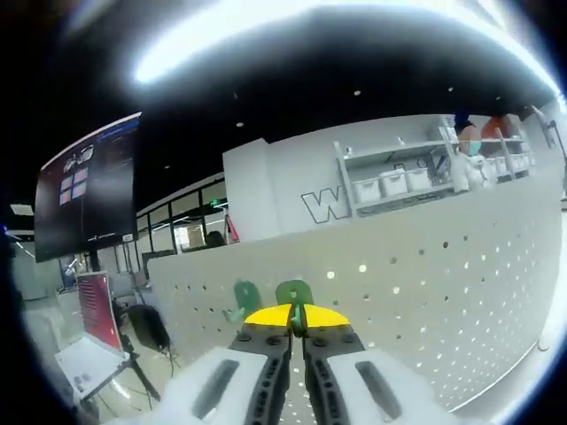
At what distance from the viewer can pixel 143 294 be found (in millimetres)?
1612

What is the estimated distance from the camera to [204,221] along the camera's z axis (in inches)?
139.68

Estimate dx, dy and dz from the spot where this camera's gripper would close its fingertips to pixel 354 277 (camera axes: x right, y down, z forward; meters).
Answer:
(0.036, -0.008, 0.009)

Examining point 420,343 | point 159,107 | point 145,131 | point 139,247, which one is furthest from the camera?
point 139,247

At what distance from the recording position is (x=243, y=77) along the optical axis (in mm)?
1563

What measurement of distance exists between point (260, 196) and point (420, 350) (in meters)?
2.644

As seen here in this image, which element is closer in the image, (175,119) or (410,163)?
(175,119)

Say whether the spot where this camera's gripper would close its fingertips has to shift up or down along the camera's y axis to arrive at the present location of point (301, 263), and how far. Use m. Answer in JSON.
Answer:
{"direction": "up", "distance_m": 0.019}

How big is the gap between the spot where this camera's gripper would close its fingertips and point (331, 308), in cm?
3.0

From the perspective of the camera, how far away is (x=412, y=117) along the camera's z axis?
2344mm

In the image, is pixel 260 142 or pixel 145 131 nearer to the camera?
pixel 145 131

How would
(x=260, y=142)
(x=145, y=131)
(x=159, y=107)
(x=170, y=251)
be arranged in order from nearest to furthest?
(x=159, y=107) < (x=145, y=131) < (x=170, y=251) < (x=260, y=142)

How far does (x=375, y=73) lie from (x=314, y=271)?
255.0cm

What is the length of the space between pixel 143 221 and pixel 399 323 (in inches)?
233.37

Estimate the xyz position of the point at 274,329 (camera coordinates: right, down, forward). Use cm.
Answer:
(-0.9, 5.1, 7.3)

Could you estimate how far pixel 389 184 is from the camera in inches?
72.85

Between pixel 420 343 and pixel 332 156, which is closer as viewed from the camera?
pixel 420 343

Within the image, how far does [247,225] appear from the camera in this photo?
2658 mm

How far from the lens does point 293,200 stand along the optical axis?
2728mm

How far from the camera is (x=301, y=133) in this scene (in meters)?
2.857

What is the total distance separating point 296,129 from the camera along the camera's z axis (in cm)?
274.6

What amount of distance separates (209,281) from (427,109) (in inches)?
142.09

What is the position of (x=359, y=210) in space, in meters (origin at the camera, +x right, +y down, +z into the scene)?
(0.723, -0.079, 2.019)

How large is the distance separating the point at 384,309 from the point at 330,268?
0.198 feet

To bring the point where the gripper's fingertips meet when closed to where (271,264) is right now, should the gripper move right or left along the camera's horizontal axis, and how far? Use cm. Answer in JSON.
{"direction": "left", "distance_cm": 3.1}

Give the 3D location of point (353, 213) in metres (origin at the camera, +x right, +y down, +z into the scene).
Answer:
(0.628, -0.038, 1.955)

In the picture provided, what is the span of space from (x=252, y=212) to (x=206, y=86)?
1.829 meters
